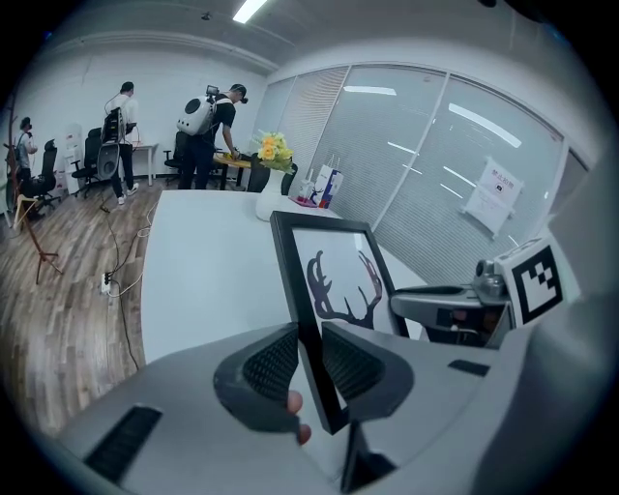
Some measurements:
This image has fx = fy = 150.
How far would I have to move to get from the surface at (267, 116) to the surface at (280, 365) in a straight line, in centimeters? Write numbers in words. Three hundred sixty-three centimetres.
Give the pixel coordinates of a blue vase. Not in view.
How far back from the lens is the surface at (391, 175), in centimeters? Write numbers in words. One hundred nine centimetres.
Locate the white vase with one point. (267, 193)
